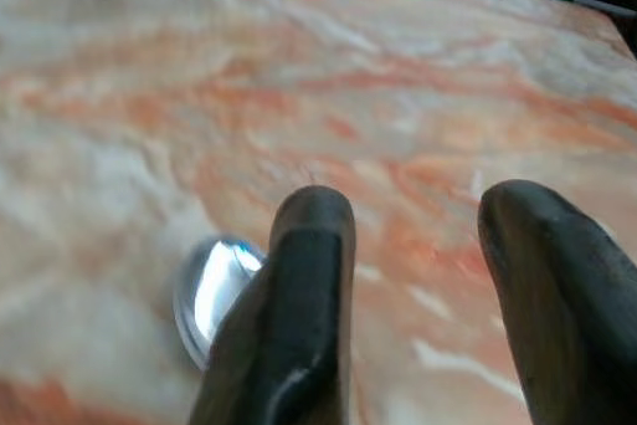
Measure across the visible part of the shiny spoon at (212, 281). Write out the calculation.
Real size ≈ 4.3 cm
Endpoints: (181, 338), (237, 238)
Size in pixels = √((237 − 181)² + (338 − 238)²) = 115 px
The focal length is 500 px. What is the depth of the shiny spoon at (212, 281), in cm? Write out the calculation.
Depth = focal length × real size ÷ size in pixels = 500 × 4.3 ÷ 115 = 18.7 cm
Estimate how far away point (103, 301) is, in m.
0.187
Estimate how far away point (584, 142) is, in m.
0.373
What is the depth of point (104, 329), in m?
0.178
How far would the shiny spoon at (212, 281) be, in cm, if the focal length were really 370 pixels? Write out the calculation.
Depth = focal length × real size ÷ size in pixels = 370 × 4.3 ÷ 115 = 13.8 cm
